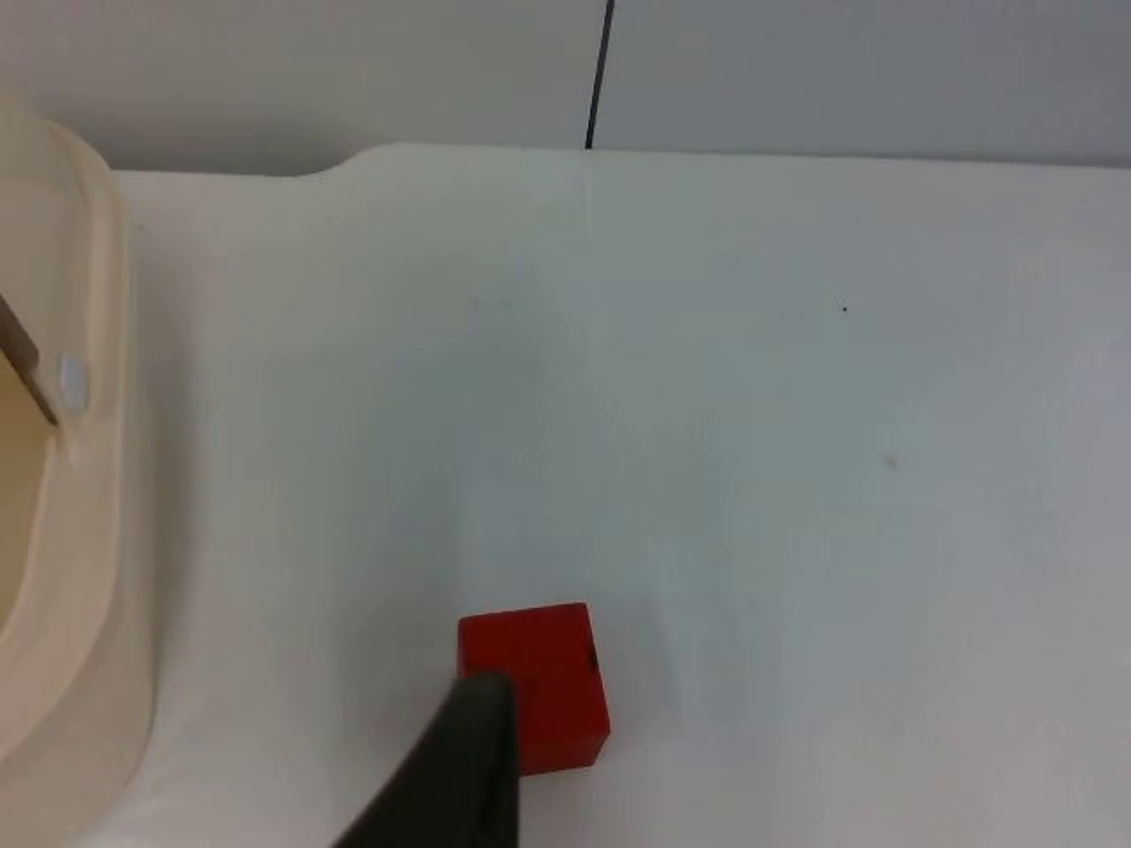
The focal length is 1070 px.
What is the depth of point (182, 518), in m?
0.464
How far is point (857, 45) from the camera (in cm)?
54.5
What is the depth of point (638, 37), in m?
0.535
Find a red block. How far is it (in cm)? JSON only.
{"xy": [543, 649], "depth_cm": 39.2}
